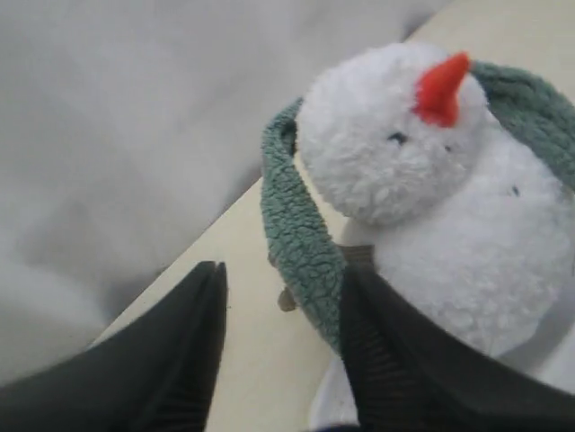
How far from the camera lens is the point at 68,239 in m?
0.427

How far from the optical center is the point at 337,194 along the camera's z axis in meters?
0.231

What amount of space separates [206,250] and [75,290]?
0.441ft

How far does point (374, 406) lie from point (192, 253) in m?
0.435

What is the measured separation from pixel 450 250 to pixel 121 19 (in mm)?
354

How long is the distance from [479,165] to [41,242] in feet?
1.236

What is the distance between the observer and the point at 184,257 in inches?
19.92

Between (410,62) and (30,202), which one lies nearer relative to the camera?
(410,62)

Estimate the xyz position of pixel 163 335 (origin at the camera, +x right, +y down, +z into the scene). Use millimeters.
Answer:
(-21, 24, 77)

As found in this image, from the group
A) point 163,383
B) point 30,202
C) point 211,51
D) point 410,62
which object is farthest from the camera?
point 211,51

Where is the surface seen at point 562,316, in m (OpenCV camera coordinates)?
(0.173, 0.075, 0.279)

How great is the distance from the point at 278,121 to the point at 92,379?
0.819ft

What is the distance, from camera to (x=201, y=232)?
1.733 feet

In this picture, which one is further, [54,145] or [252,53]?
[252,53]

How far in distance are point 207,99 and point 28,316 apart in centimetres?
27.6

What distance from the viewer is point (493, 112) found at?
256 mm

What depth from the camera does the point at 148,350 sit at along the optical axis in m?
0.071

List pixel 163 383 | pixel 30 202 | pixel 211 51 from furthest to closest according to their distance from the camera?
pixel 211 51
pixel 30 202
pixel 163 383

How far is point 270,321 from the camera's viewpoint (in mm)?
381

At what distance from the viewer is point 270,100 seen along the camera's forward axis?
1.827ft

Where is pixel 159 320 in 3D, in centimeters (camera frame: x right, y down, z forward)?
(-2.3, 2.3, 8.3)

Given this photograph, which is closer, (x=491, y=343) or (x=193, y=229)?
(x=491, y=343)

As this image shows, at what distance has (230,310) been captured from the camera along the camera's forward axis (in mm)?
412
